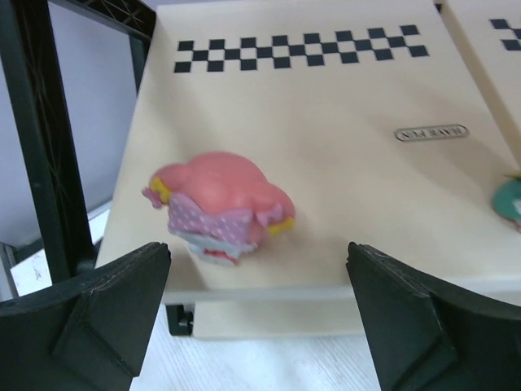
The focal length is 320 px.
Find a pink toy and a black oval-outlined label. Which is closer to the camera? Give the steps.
Pink toy: pixel (221, 199), depth ≈ 11.1 cm
Black oval-outlined label: pixel (454, 130), depth ≈ 19.2 cm
Comparison: 11.1 < 19.2
Closer: pink toy
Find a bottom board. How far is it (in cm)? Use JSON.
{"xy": [275, 318], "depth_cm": 33.7}
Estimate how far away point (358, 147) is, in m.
0.191
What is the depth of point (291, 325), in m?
0.333
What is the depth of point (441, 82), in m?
0.214
